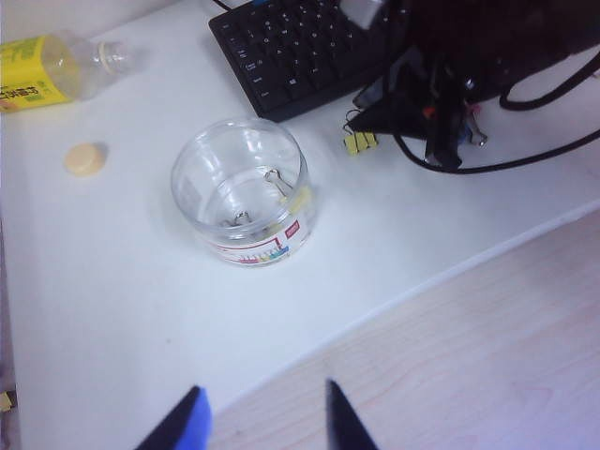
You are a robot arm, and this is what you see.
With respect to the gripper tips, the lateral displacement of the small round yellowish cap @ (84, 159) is 20.6 cm left.
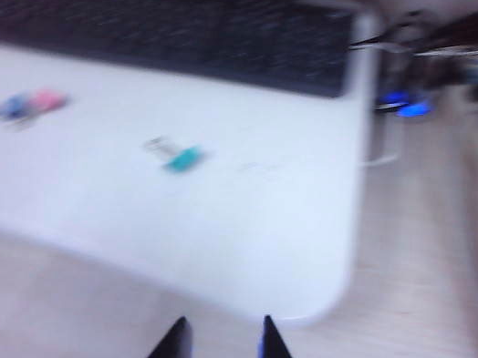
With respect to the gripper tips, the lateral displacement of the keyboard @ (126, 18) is 15.8 cm left.
